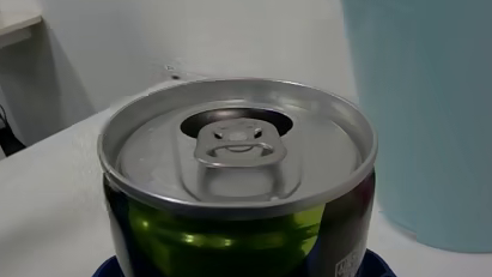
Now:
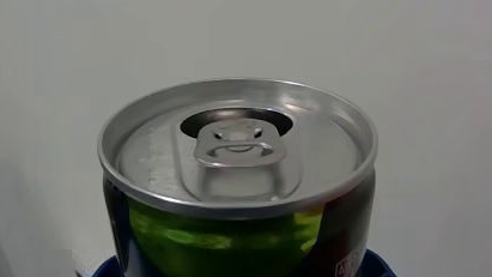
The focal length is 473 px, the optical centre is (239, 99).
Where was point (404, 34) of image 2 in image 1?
out of view
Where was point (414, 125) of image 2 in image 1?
out of view
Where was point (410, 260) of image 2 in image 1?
out of view
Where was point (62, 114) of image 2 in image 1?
out of view
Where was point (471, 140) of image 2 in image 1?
out of view
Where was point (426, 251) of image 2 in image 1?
out of view
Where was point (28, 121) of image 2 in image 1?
out of view
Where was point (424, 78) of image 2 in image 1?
out of view
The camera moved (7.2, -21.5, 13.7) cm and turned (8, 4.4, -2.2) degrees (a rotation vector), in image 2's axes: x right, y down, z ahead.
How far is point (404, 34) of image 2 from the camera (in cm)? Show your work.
Match in image 1: out of view, so can't triangulate
Depth ≈ 23.2 cm
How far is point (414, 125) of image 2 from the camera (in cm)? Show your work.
Match in image 1: out of view, so can't triangulate
Depth ≈ 24.2 cm
